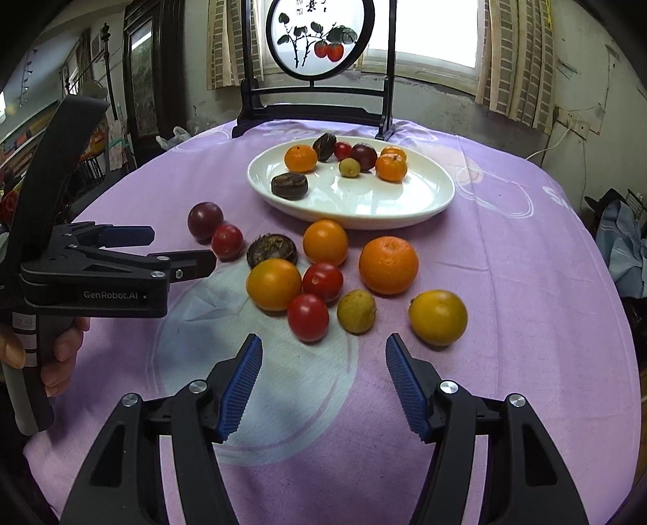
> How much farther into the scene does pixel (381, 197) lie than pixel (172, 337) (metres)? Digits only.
0.119
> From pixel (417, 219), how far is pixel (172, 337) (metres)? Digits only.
0.230
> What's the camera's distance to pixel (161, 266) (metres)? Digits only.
0.108
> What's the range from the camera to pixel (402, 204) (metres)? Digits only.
0.269
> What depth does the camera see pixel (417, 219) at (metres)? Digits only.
0.213
